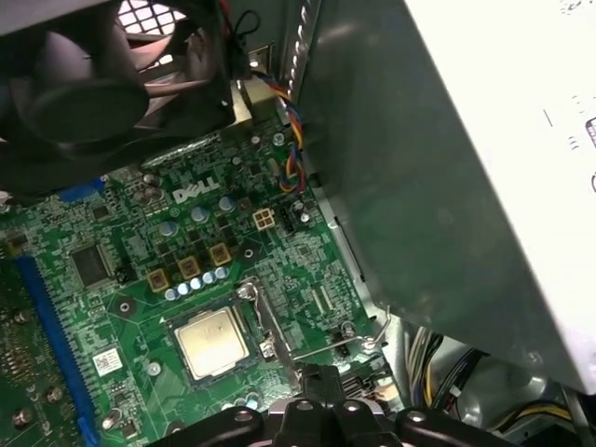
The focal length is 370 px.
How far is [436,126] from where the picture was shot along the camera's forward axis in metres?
0.094

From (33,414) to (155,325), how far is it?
65 millimetres

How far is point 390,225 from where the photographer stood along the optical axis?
0.152 metres

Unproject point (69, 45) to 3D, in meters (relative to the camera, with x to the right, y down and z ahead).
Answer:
(-0.063, -0.051, 0.101)

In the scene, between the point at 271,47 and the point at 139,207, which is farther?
the point at 139,207

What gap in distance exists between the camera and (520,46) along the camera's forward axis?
3.38 inches

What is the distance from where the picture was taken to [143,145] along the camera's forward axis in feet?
0.535

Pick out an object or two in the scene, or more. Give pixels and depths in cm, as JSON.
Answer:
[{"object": "cpu", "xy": [212, 342], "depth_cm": 20.3}]

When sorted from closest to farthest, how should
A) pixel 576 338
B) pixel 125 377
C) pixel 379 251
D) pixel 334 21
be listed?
pixel 576 338 < pixel 334 21 < pixel 379 251 < pixel 125 377

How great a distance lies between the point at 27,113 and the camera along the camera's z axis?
0.345 ft

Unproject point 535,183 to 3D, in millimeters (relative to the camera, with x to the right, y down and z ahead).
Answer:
(54, -10, 83)

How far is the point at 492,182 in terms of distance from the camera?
83mm

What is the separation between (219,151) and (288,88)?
5.4 cm

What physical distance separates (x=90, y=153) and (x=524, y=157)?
0.156m

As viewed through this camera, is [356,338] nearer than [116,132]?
No

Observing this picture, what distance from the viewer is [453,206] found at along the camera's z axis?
101mm

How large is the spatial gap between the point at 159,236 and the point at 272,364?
98 millimetres

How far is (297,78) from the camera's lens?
18.5 cm
